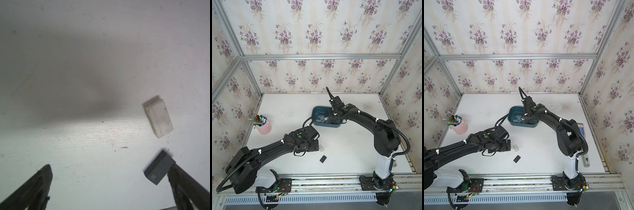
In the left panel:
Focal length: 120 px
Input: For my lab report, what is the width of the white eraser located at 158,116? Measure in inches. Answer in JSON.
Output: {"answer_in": 1.0}
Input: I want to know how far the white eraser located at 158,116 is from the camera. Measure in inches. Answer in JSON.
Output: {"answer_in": 5.9}
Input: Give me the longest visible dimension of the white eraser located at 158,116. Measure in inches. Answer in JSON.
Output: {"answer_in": 1.9}
